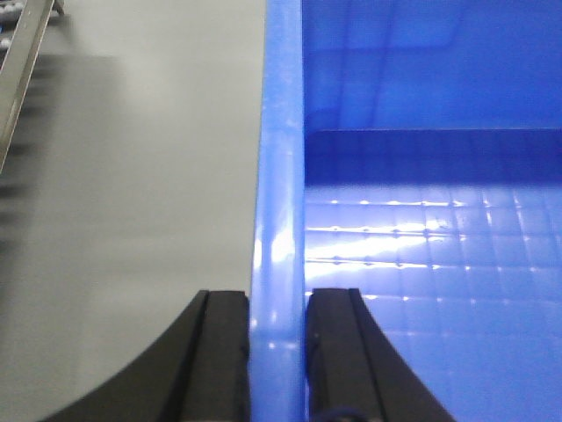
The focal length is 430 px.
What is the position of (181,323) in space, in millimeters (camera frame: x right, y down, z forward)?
(-20, 29, 95)

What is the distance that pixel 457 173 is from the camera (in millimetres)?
337

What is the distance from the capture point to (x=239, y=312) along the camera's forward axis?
0.335 feet

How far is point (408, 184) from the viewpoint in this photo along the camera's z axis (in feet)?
1.130

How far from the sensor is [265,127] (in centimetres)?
12.9

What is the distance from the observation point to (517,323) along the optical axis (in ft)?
0.918

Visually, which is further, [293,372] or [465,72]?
[465,72]

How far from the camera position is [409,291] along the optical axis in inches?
12.14

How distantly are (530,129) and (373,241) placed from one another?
26.2cm

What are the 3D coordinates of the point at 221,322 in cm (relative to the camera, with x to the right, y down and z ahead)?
(-1.1, 2.9, 9.9)

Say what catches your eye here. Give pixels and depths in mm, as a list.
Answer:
- gridded bin floor [439, 290]: 292 mm

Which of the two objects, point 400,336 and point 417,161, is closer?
point 400,336

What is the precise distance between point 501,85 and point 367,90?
0.169m

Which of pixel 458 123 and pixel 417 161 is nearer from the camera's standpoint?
pixel 417 161

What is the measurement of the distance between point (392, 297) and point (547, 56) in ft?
1.212

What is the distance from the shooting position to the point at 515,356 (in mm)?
267

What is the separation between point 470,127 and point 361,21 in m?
0.204

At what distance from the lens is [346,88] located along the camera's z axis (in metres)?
0.660
